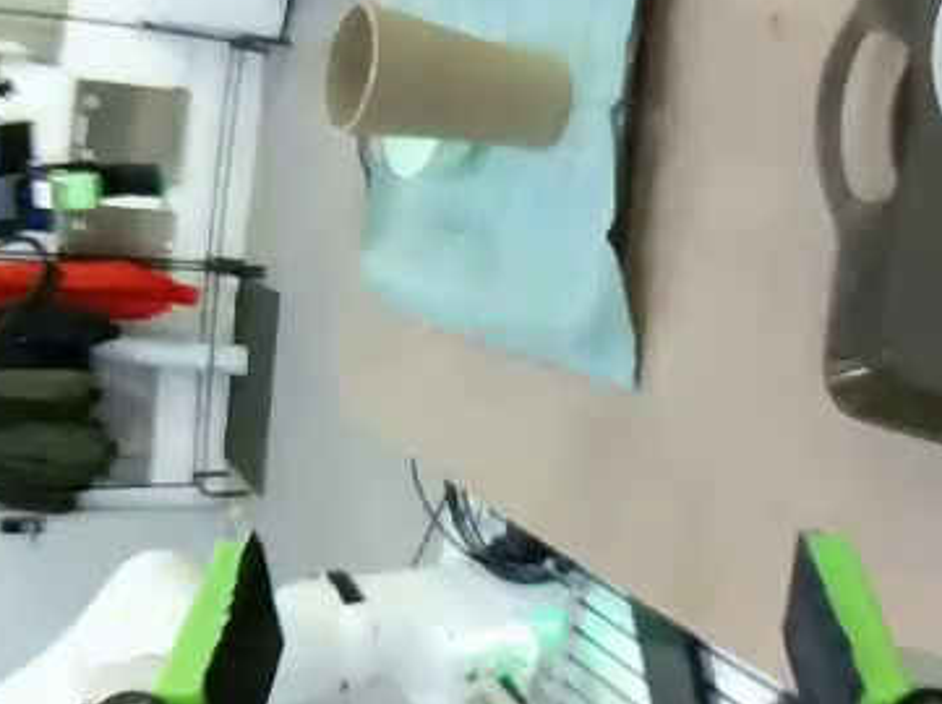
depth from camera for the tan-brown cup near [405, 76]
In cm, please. 56.8 cm
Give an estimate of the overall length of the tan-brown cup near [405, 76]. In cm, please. 16.8 cm
